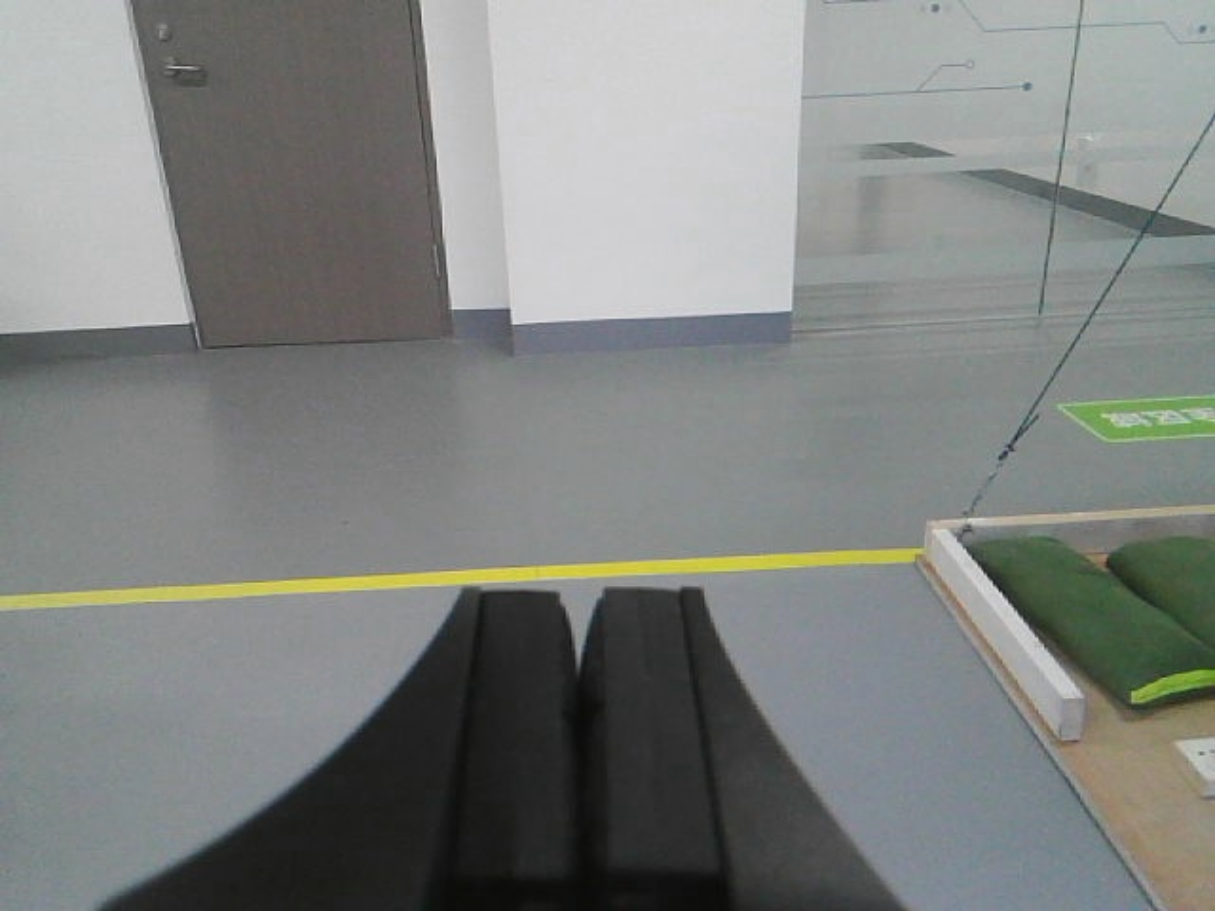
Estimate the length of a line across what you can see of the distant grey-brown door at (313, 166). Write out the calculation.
True size: about 89.6 cm
Endpoints: (168, 181), (434, 154)
Size in pixels = sqrt((434 - 168)^2 + (181 - 154)^2) = 267 px
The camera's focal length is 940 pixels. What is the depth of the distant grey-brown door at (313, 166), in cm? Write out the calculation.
Distance = focal length * true size / size in pixels = 940 * 89.6 / 267 = 315.4 cm
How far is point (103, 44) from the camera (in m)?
3.019
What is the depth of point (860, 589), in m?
1.760
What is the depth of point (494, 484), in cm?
225.4
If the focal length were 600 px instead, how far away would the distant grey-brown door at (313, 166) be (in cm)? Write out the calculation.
Distance = focal length * true size / size in pixels = 600 * 89.6 / 267 = 201.3 cm
